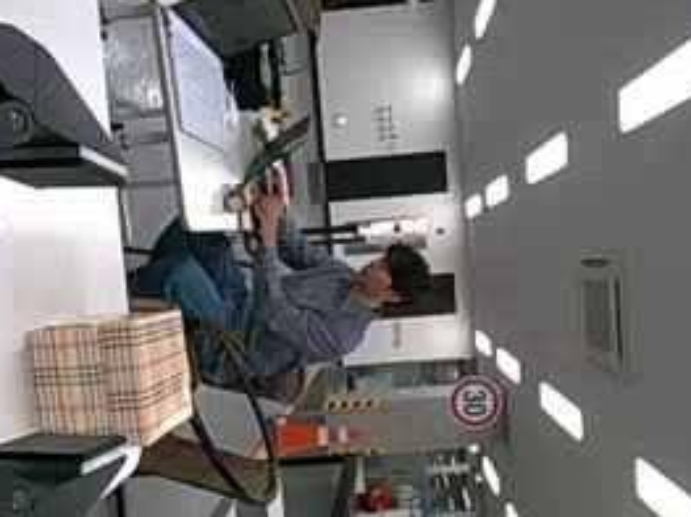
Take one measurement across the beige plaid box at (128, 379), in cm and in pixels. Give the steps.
Actual size ≈ 12.7 cm
Endpoints: (34, 390), (188, 373)
Size in pixels = √((188 − 34)² + (390 − 373)²) = 155 px
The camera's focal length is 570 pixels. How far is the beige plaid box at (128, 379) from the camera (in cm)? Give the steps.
Depth = focal length × actual size / size in pixels = 570 × 12.7 / 155 = 46.7 cm
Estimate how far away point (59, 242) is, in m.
0.51
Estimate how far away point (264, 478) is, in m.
1.56
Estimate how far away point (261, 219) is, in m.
1.76
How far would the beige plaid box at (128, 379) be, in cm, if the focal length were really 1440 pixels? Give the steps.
Depth = focal length × actual size / size in pixels = 1440 × 12.7 / 155 = 118.0 cm
